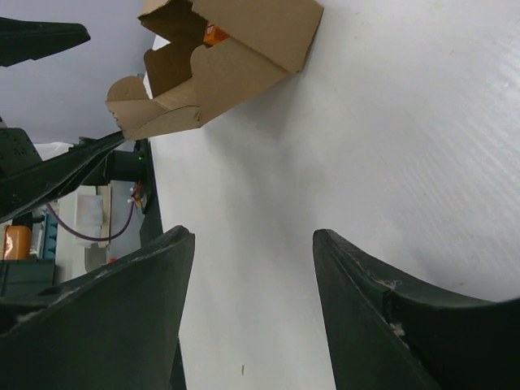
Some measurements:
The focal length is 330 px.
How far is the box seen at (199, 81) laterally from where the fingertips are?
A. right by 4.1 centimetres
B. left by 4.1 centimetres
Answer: B
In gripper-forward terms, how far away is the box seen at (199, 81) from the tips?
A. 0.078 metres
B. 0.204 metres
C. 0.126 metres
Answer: C
